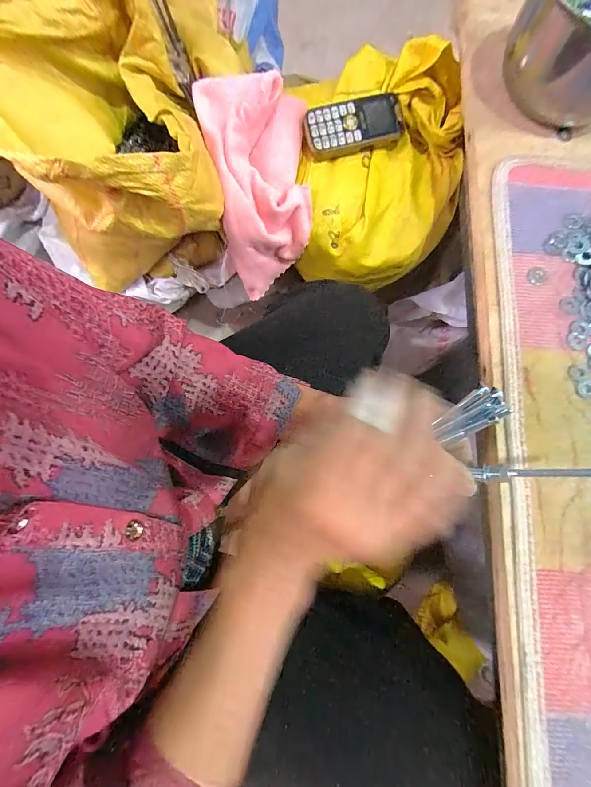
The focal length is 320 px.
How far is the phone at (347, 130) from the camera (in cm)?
41.6
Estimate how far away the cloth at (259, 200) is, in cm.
44.1
